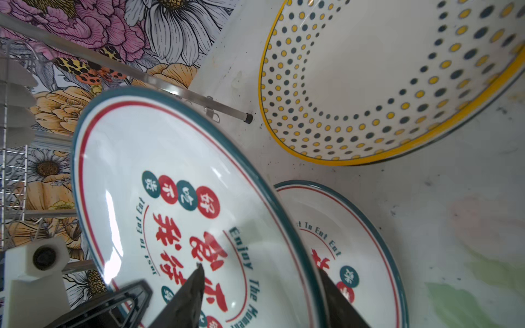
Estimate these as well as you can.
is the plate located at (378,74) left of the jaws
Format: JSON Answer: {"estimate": false}
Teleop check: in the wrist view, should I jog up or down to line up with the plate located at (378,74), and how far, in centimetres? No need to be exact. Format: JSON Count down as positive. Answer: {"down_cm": -9}
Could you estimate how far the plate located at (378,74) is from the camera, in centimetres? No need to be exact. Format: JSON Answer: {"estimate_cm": 17}
